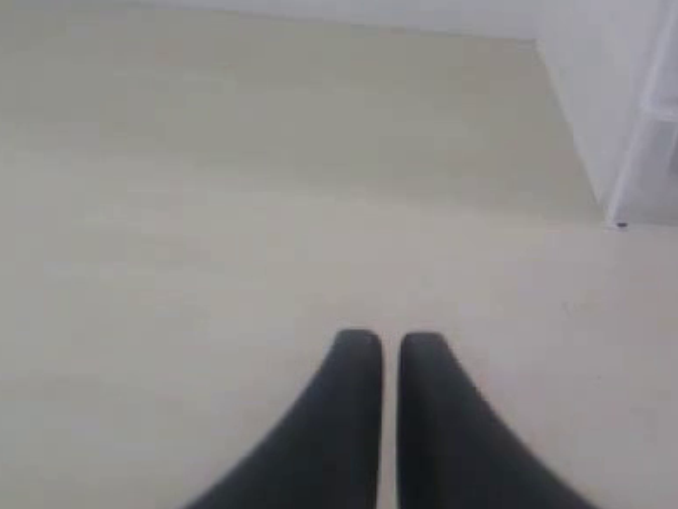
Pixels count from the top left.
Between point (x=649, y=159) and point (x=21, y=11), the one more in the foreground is point (x=649, y=159).
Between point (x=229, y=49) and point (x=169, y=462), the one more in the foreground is point (x=169, y=462).
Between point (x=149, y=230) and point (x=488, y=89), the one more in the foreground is point (x=149, y=230).
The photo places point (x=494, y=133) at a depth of 52.8 cm.
